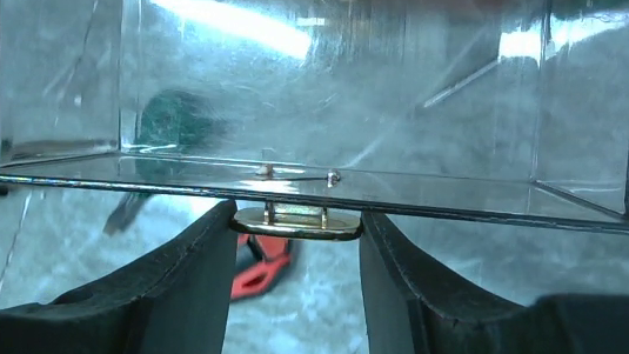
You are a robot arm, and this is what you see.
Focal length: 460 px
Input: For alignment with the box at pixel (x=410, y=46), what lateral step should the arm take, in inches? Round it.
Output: 2 in to the right
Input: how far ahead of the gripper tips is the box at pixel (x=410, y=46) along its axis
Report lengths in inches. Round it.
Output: around 5 in
